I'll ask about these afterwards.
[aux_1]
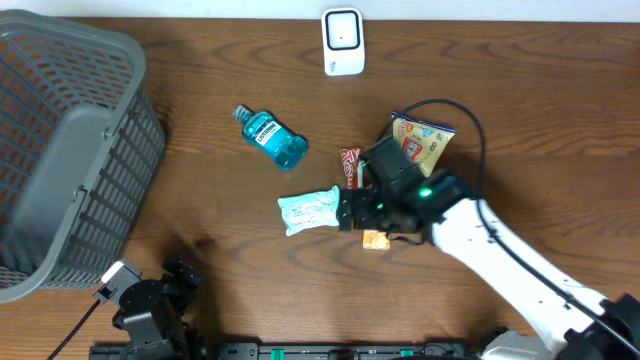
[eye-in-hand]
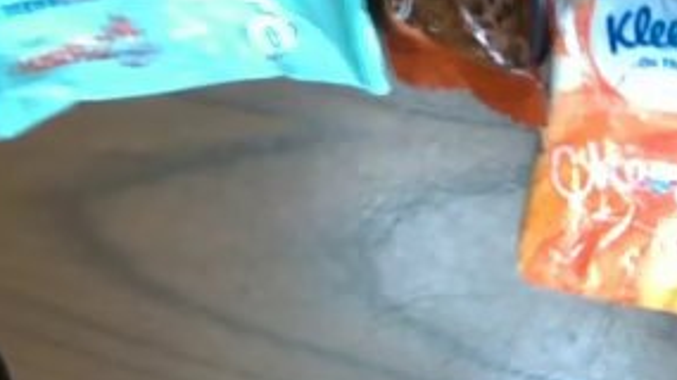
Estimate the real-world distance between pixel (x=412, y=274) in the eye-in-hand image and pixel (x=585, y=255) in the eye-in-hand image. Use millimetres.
Around 60 mm.
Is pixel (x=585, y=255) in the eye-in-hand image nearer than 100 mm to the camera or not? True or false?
False.
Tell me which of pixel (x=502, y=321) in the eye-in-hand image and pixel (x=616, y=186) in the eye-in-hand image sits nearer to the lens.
Pixel (x=616, y=186) in the eye-in-hand image.
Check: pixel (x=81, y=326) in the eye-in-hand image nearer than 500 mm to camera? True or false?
True.
